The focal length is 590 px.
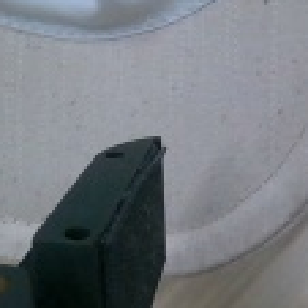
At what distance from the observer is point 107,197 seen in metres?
0.091

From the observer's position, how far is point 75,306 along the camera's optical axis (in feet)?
0.265

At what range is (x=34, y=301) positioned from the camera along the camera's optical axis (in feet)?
0.247

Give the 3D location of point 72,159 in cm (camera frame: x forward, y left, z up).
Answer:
(19.6, 2.5, -0.2)

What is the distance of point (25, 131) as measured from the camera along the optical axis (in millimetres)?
202

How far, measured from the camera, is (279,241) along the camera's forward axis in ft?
0.768

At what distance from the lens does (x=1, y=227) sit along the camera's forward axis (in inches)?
8.11

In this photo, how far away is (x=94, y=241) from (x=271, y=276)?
0.159m

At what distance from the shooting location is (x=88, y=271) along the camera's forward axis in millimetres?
79

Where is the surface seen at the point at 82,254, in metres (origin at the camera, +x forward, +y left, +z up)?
(0.078, 0.009, -0.013)

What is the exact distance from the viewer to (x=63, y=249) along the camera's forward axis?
79 millimetres

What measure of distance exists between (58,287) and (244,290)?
6.11 inches

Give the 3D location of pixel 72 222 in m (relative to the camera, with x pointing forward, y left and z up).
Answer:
(0.085, 0.011, -0.009)

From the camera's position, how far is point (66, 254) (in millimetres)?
79
